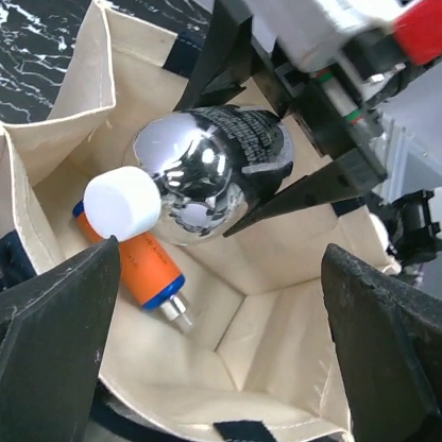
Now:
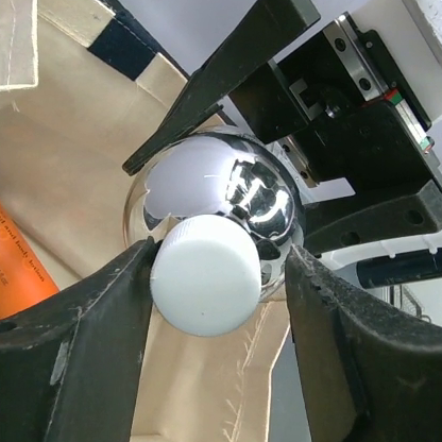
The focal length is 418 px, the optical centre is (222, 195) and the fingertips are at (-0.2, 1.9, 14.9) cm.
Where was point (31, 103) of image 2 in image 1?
[133, 119]
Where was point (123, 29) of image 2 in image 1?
[186, 45]
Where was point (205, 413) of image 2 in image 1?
[302, 373]
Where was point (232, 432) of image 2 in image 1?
[322, 389]
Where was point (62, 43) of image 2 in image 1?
[141, 67]
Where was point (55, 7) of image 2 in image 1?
[131, 42]
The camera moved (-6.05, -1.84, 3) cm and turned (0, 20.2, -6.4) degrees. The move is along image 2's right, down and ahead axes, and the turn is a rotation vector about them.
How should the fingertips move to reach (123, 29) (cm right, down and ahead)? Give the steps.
Match in image 1: (186, 45)
Lens distortion: small
With the camera's turn undone = (186, 45) rotated by (0, -20.2, 6.4) degrees = (46, 19)
Shift in x = 46 - 123 = -77 px
Pixels from centre = 46 - 222 = -176 px
Depth = (focal length * move right - pixels from centre * move ahead) / shift = (418 * (-6.05) - (-176) * 3) / (-77) = (-2528.9 - (-528)) / (-77) = -2000.9 / (-77) = 26.0 cm
Right of the camera = (x - centre x) * depth / focal length = (123 - 222) * 26.0 / 418 = -6.2 cm
Down from the camera = (y - centre y) * depth / focal length = (29 - 195) * 26.0 / 418 = -10.3 cm
Offset = (right, down, depth) - fingertips = (-6.2, -10.3, 26.0) - (-0.2, 1.9, 14.9) = (-6.0, -12.2, 11.1) cm
Between the fingers? no
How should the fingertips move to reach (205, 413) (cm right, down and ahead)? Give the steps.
Match in image 1: (302, 373)
Lens distortion: small
With the camera's turn undone = (302, 373) rotated by (0, -20.2, 6.4) degrees = (133, 373)
Shift in x = 133 - 205 = -72 px
Pixels from centre = 133 - 222 = -89 px
Depth = (focal length * move right - pixels from centre * move ahead) / shift = (418 * (-6.05) - (-89) * 3) / (-72) = (-2528.9 - (-267)) / (-72) = -2261.9 / (-72) = 31.4 cm
Right of the camera ~ -1.3 cm
Down from the camera ~ 16.6 cm
Offset = (right, down, depth) - fingertips = (-1.3, 16.6, 31.4) - (-0.2, 1.9, 14.9) = (-1.1, 14.7, 16.5) cm
Between the fingers? no
